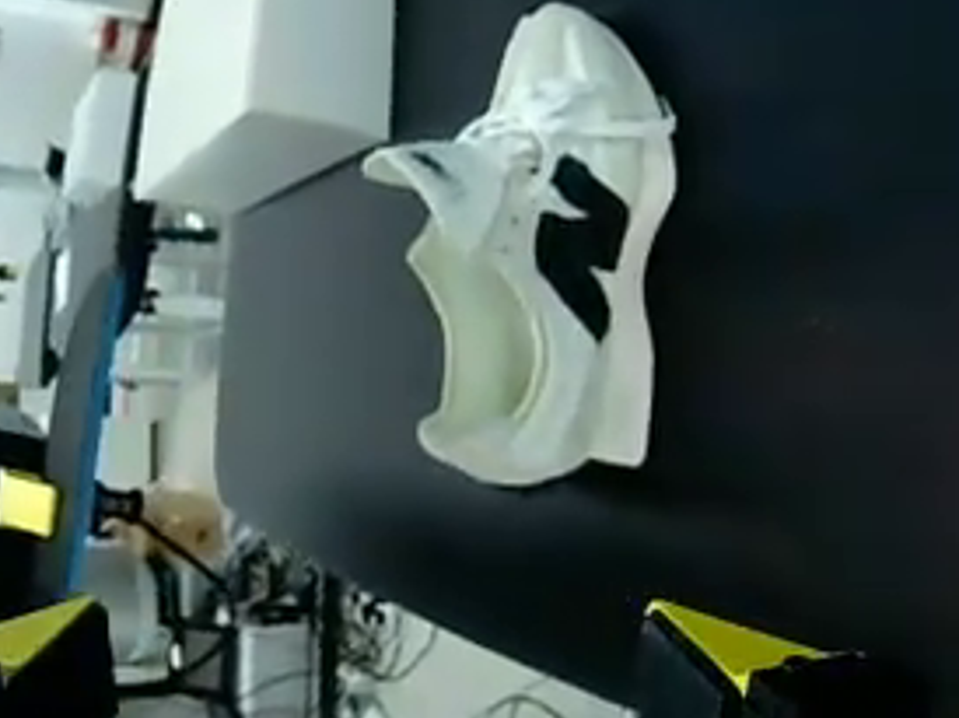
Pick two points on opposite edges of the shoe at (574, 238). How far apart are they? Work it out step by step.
True size ≈ 14.1 cm
Edge pixels: (417, 272), (660, 220)
Size in the image = sqrt((660 - 417)^2 + (272 - 220)^2) = 249 px
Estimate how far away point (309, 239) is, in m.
0.774
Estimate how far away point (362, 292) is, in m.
0.674
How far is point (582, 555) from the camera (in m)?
0.432
